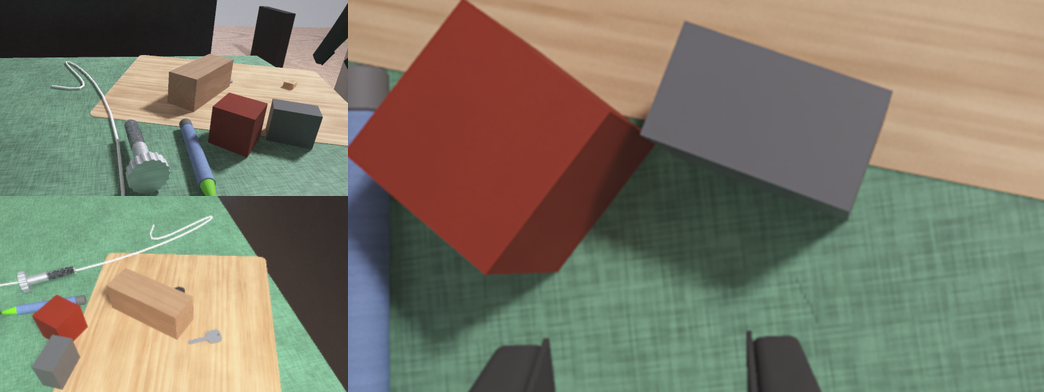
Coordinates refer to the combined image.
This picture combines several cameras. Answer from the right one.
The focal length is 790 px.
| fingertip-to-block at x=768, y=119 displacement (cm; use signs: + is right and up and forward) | [2, 1, 8] |
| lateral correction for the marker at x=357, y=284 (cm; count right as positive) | -9 |
